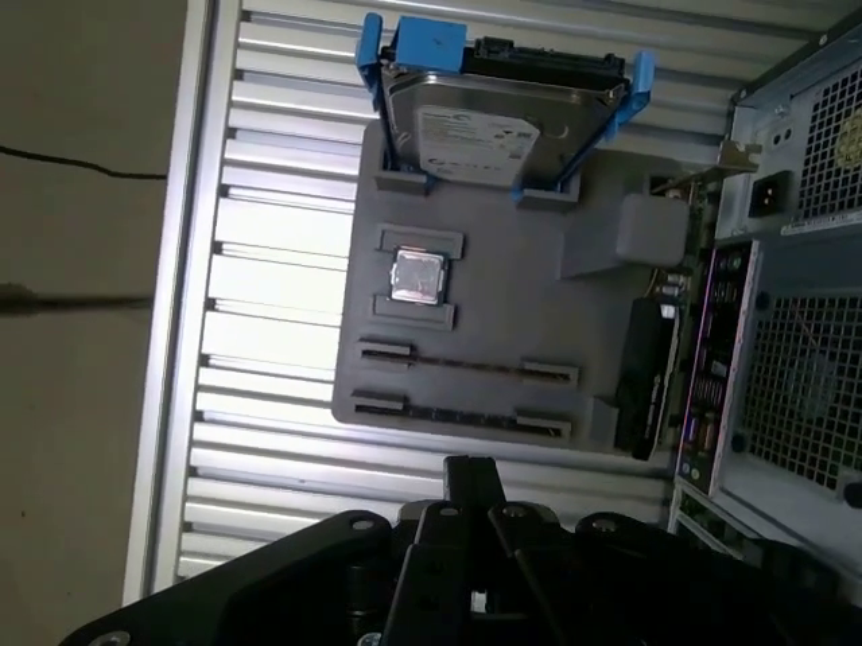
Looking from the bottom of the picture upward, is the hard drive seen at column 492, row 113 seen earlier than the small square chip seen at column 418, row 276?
no
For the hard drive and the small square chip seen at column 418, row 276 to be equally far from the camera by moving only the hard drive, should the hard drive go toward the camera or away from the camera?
away from the camera
